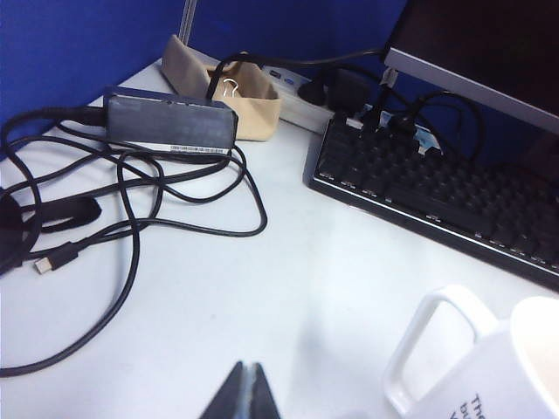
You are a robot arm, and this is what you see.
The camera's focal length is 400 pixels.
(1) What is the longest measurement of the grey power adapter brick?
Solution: roughly 0.111m
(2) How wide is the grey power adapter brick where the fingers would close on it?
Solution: roughly 0.048m
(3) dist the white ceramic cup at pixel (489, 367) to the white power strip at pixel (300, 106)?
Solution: roughly 0.404m
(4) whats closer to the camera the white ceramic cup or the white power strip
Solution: the white ceramic cup
